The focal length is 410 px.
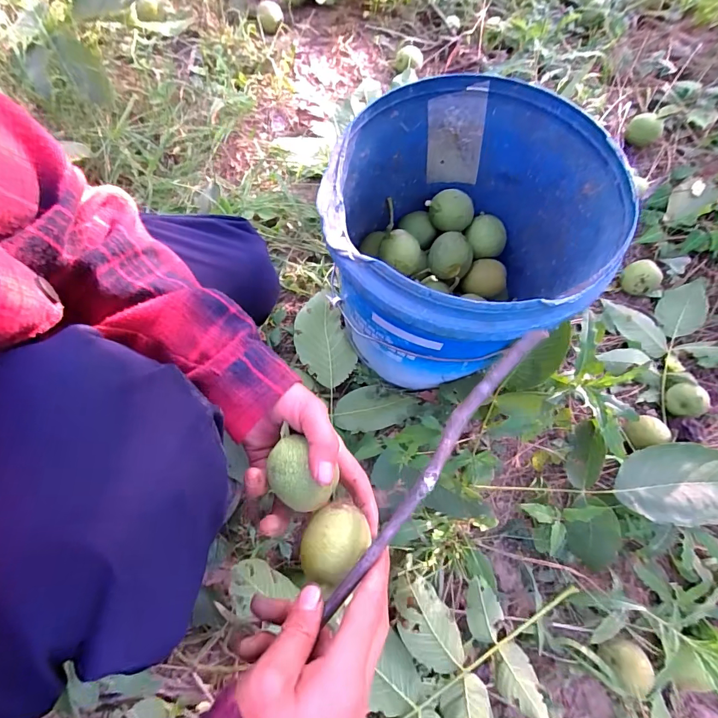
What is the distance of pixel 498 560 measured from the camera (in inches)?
19.38

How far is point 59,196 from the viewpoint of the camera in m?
0.23

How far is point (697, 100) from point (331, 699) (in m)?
1.02

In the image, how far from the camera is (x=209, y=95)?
0.68 meters

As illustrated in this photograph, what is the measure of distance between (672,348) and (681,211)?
223 millimetres

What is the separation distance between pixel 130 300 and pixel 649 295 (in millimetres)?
681

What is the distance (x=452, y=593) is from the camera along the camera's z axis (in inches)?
18.48

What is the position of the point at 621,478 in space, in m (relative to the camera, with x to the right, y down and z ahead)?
(0.292, 0.133, 0.458)

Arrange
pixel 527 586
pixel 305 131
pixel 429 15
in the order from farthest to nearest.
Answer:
pixel 429 15 → pixel 305 131 → pixel 527 586

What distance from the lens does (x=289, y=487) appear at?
0.26 m

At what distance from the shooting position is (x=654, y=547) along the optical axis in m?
0.47

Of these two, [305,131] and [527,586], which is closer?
[527,586]

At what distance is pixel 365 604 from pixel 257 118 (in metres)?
0.76

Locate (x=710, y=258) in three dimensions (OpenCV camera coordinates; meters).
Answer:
(0.533, -0.152, 0.625)

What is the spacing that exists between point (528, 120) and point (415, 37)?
57.0 centimetres

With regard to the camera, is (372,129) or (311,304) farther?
(311,304)

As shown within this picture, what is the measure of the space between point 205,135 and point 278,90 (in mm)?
179

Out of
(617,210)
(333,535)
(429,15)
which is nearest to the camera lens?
(333,535)

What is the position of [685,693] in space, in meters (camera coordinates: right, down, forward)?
(0.361, 0.369, 0.454)

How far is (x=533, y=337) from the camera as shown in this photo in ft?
0.84

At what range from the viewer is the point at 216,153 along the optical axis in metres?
0.68

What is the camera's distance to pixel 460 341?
0.37m

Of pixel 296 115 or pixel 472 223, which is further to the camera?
pixel 296 115
